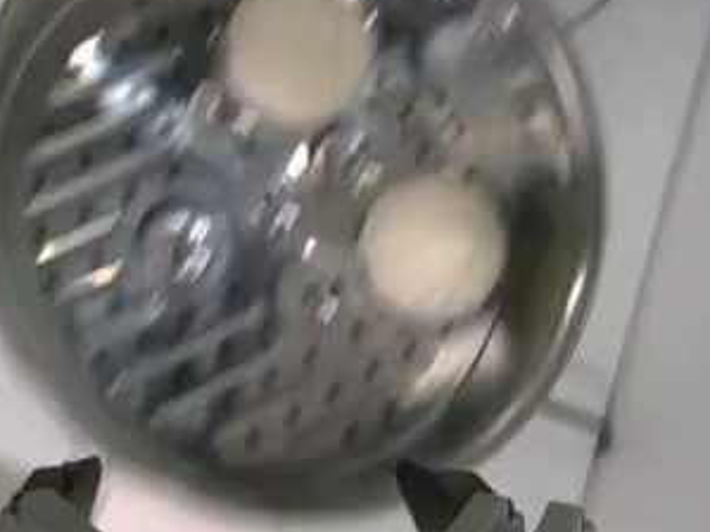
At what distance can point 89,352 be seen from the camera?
364 mm

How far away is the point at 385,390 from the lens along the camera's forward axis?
0.420 m

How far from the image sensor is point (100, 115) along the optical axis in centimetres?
38.1

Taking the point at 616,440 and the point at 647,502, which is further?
the point at 616,440

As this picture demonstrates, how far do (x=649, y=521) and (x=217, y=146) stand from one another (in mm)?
398

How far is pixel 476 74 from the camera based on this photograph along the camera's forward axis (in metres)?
0.443

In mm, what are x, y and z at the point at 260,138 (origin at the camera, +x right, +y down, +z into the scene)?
(-51, -67, 411)

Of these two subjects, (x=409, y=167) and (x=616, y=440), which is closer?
(x=409, y=167)

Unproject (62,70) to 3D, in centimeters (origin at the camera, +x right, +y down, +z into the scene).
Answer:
(-14.7, -9.9, 37.6)

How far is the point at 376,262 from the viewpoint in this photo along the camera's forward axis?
401 mm

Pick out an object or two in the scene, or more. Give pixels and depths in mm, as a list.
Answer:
- steamer [20,210]: 359 mm

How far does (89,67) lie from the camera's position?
15.01 inches

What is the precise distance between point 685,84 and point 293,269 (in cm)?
45.4

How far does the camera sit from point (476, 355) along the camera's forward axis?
431mm

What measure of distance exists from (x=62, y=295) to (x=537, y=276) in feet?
0.770

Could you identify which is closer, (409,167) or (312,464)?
(312,464)

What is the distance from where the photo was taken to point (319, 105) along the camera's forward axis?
0.400m

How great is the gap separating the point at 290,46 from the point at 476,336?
7.18 inches
